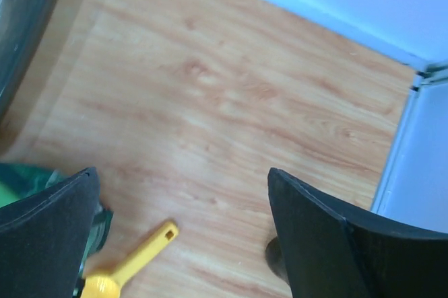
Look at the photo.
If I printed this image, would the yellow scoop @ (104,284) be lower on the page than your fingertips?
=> Yes.
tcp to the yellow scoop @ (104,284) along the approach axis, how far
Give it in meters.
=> 0.018 m.
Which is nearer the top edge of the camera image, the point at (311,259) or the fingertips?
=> The fingertips.
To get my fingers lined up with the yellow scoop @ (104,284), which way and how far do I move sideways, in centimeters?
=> Left by 10.3 cm.
